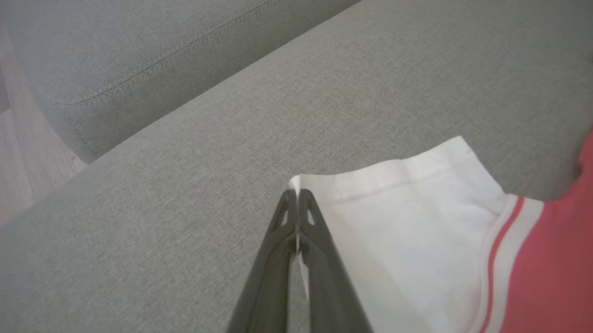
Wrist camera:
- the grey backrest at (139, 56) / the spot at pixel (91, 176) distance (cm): 17
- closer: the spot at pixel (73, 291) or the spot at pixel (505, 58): spot at pixel (73, 291)
